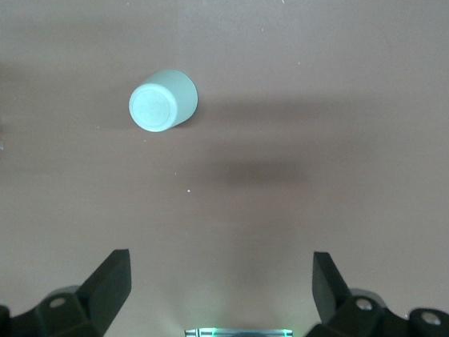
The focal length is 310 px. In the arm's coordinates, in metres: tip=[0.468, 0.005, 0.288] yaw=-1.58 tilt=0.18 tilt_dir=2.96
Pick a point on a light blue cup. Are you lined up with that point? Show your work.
Light blue cup: pixel (166, 100)
Where the gripper would land: (241, 128)
Gap right in the image ≈ -0.081 m
Gap up in the image ≈ 0.053 m
Image right, in the arm's axes = (cos(yaw), sin(yaw)) = (cos(-1.58), sin(-1.58)) = (-0.009, -1.000)
Image up, in the arm's axes = (-sin(yaw), cos(yaw)) = (1.000, -0.009)
Move = gap right × image right + gap up × image up = -0.081 × (-0.009, -1.000) + 0.053 × (1.000, -0.009) = (0.054, 0.081) m
Target = tip + move = (0.468, 0.005) + (0.054, 0.081) = (0.522, 0.086) m
Length of the move = √(0.054² + 0.081²) = 0.097 m
Lined up (within 0.02 m)? 0.097 ≥ 0.02, so no
